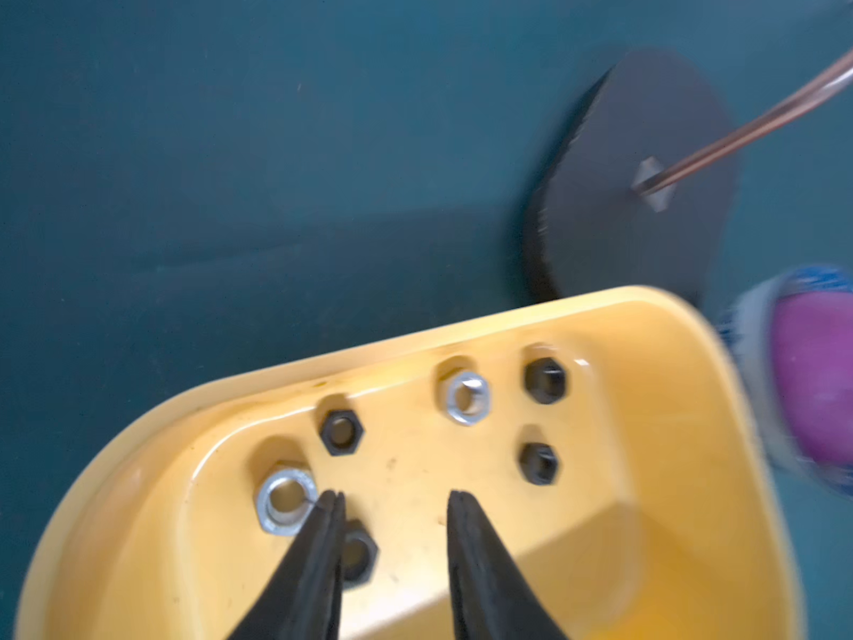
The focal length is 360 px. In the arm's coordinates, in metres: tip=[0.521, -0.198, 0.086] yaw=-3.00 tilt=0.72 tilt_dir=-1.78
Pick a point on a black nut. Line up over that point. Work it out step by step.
Black nut: at (341, 432)
Spot straight below the gripper: (354, 463)
Error right in the picture ≈ -0.006 m
Error up in the picture ≈ 0.013 m
Picture right, in the arm's axes = (cos(yaw), sin(yaw)) = (cos(-3.00), sin(-3.00)) = (-0.990, -0.141)
Picture up, in the arm's axes = (-sin(yaw), cos(yaw)) = (0.141, -0.990)
Move = error right × picture right + error up × picture up = -0.006 × (-0.990, -0.141) + 0.013 × (0.141, -0.990) = (0.008, -0.012) m
Target = tip + move = (0.521, -0.198) + (0.008, -0.012) = (0.529, -0.210) m
Distance to move = √(0.008² + (-0.012)²) = 0.014 m
Already lined up (within 0.02 m)? 0.014 < 0.02, so yes
